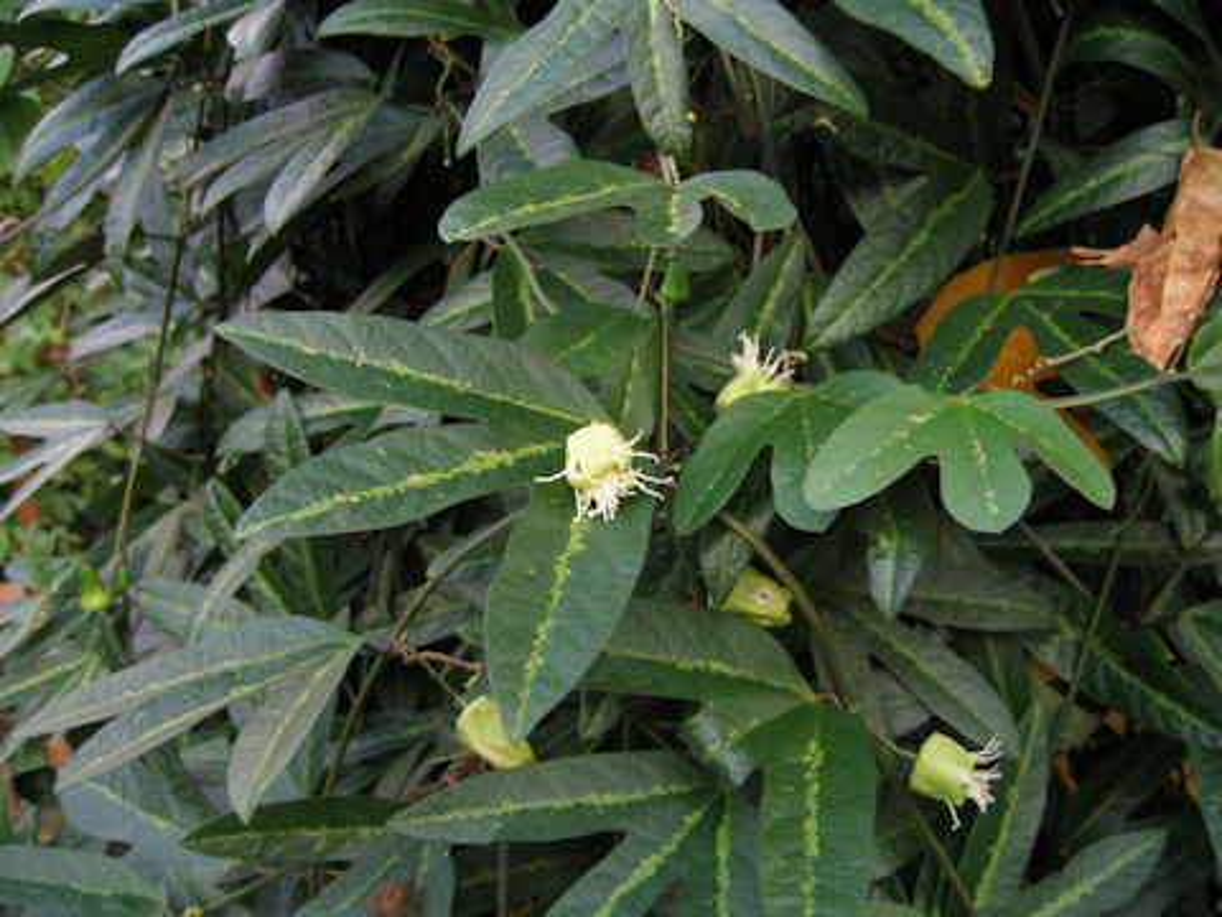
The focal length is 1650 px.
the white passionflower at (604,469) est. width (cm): 2.4
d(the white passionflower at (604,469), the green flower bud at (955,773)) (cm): 12.0
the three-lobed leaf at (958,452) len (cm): 6.4
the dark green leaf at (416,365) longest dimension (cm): 9.4
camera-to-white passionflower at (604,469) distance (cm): 38.4
